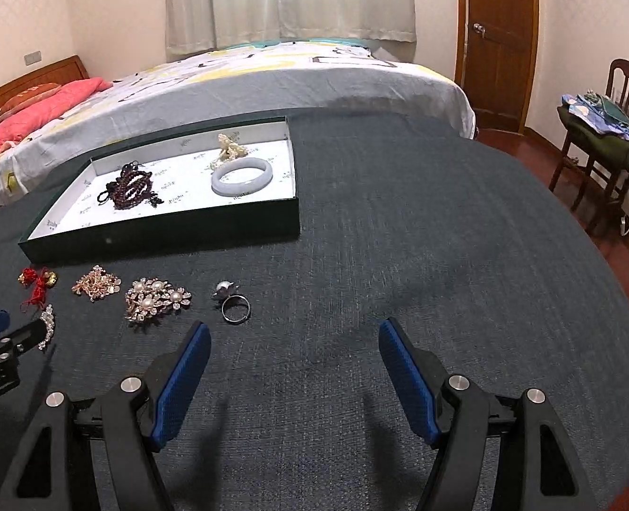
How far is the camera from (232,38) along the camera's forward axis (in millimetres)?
1436

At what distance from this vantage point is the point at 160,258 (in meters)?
0.226

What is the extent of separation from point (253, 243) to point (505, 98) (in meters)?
2.571

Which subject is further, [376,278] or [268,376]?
[376,278]

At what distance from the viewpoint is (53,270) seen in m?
0.217

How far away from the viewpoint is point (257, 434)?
0.129 m

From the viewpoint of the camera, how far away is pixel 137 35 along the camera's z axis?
133.8 centimetres

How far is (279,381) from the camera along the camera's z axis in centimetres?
15.1

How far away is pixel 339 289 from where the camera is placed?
19.9cm

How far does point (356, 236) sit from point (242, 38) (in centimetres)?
190.4

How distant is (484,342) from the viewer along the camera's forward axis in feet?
0.526

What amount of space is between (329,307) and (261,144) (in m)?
0.281

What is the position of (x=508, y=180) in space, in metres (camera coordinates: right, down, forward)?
(0.257, -0.097, 0.310)

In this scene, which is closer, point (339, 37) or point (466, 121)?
point (466, 121)

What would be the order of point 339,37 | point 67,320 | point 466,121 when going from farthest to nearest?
point 339,37 > point 466,121 > point 67,320

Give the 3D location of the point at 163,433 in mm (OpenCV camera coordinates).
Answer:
(-38, 47, 57)

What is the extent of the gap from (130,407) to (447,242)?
0.241 m

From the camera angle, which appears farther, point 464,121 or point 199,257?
point 464,121

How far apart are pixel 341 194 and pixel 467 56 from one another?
2187 mm

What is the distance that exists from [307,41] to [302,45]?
267mm

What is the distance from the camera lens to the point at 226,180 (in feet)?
1.015

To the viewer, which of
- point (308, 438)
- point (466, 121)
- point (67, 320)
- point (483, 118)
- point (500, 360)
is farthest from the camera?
point (483, 118)

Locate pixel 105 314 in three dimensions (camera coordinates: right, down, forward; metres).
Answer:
(-0.164, 0.048, 0.182)
